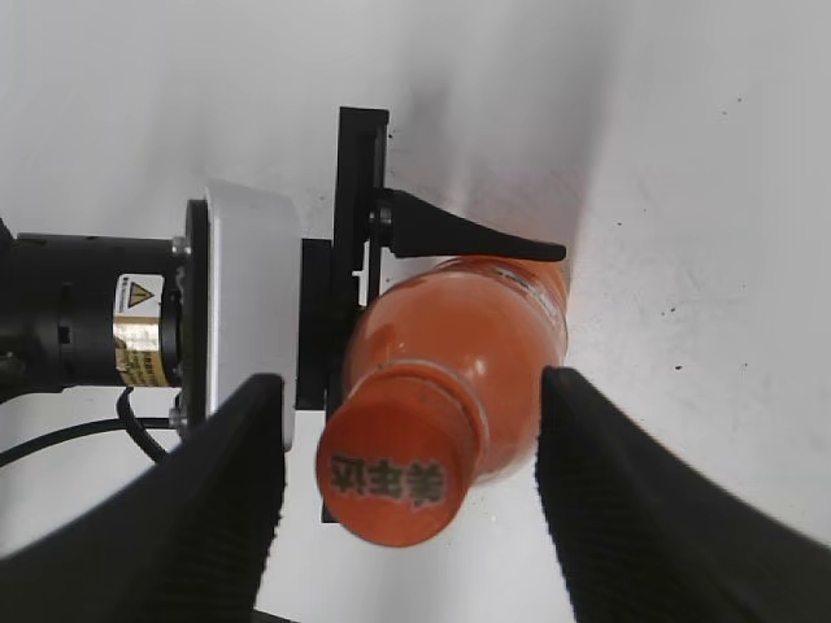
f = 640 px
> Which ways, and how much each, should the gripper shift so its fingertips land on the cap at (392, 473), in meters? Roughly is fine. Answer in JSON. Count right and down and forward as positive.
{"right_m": 0.00, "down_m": 0.00, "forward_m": -0.01}
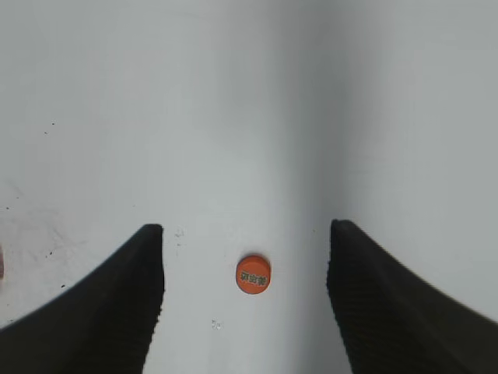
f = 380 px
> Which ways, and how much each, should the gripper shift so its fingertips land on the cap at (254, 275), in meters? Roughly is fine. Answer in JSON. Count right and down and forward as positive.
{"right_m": 0.01, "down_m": 0.13, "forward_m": 0.15}
